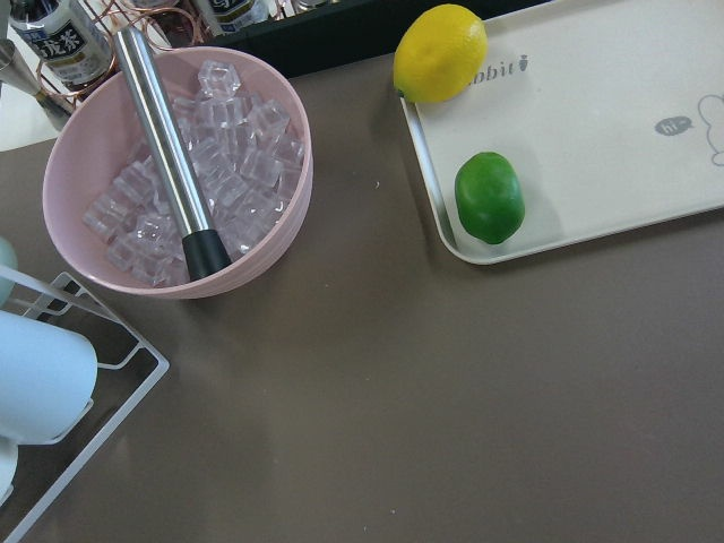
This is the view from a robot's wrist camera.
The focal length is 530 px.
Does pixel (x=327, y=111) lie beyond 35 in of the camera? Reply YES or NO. NO
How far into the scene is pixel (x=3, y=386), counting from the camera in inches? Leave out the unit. 11.5
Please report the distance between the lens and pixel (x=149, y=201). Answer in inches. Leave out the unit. 16.1
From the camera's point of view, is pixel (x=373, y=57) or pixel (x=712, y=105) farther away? pixel (x=373, y=57)
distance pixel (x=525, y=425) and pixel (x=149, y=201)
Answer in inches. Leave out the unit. 12.8
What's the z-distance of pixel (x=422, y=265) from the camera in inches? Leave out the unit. 16.3
